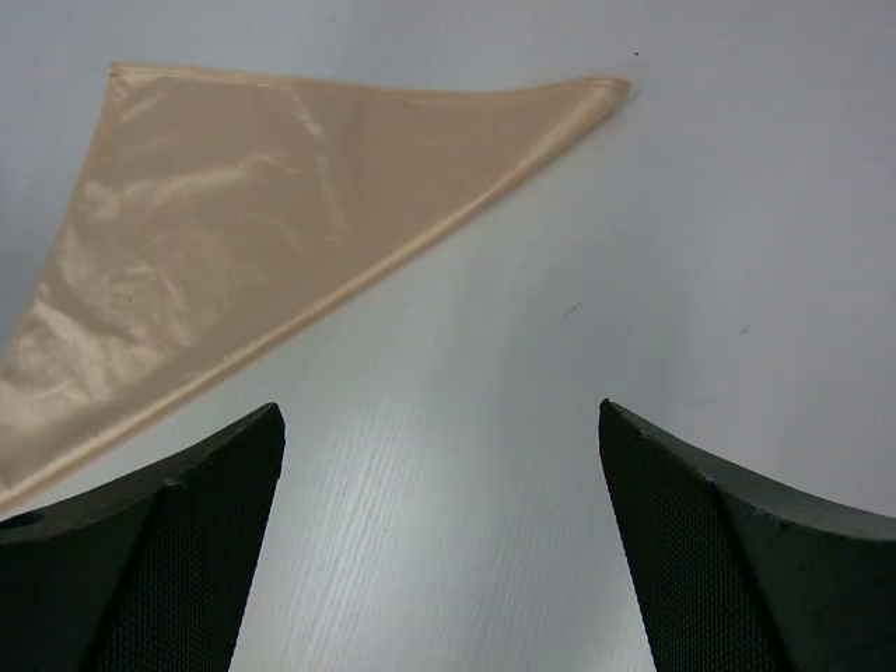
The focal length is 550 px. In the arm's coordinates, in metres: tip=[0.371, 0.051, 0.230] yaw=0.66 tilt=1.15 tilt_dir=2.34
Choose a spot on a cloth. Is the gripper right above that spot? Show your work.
Cloth: pixel (241, 202)
Spot straight below the gripper: (520, 457)
Error right in the picture ≈ -0.224 m
Error up in the picture ≈ 0.215 m
Picture right, in the arm's axes = (cos(yaw), sin(yaw)) = (cos(0.66), sin(0.66)) = (0.790, 0.613)
Picture up, in the arm's axes = (-sin(yaw), cos(yaw)) = (-0.613, 0.790)
Move = error right × picture right + error up × picture up = -0.224 × (0.790, 0.613) + 0.215 × (-0.613, 0.790) = (-0.309, 0.033) m
New position = tip + move = (0.371, 0.051) + (-0.309, 0.033) = (0.062, 0.084) m
Length of the move = √((-0.309)² + 0.033²) = 0.311 m
Lined up (within 0.02 m)? 0.311 ≥ 0.02, so no
